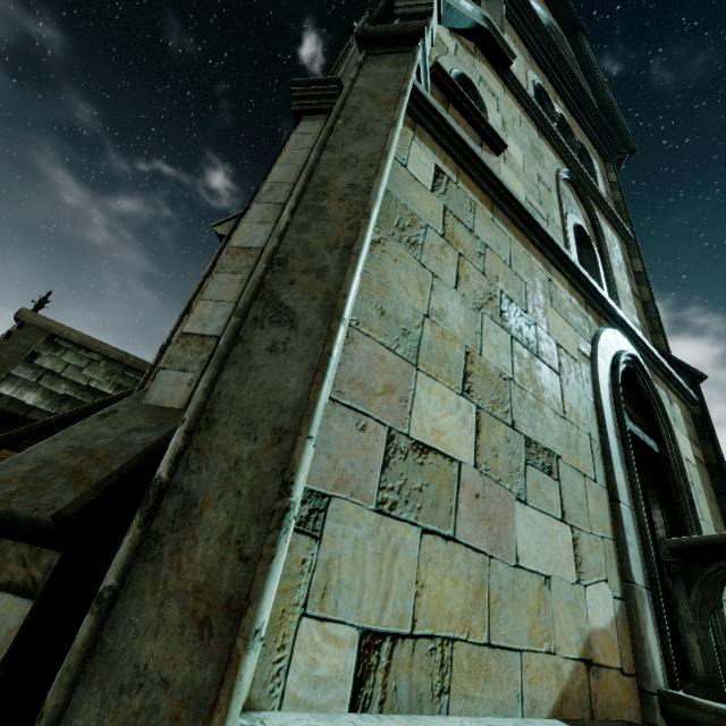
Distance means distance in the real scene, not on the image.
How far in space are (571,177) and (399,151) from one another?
21.5ft

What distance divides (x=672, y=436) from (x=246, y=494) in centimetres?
607

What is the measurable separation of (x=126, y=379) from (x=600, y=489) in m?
13.0

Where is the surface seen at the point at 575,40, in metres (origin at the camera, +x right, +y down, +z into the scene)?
(7.15, -10.86, 12.21)

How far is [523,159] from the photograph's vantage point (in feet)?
19.7

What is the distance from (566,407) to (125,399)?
14.1ft

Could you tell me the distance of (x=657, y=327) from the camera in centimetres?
764

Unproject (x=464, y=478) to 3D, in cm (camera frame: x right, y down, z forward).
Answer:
(64, 73, 229)

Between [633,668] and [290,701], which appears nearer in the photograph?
[290,701]

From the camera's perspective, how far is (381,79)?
325 centimetres

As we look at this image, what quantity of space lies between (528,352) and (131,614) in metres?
3.31

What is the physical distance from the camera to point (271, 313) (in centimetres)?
186

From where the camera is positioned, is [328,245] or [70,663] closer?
[70,663]

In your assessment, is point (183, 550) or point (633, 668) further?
point (633, 668)

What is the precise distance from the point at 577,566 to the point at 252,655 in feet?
8.71

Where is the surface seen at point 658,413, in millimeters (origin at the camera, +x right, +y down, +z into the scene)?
(4236, 724, 5203)

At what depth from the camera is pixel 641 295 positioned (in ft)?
26.7

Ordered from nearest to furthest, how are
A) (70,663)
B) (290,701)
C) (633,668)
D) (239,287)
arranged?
(70,663), (290,701), (633,668), (239,287)

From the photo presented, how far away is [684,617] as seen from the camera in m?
3.02

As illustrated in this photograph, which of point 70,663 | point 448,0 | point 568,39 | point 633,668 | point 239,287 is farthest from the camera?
point 568,39

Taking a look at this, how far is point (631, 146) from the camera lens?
36.2ft

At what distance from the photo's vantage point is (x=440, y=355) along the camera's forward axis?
8.34 ft

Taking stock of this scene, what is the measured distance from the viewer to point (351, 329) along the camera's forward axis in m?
2.09
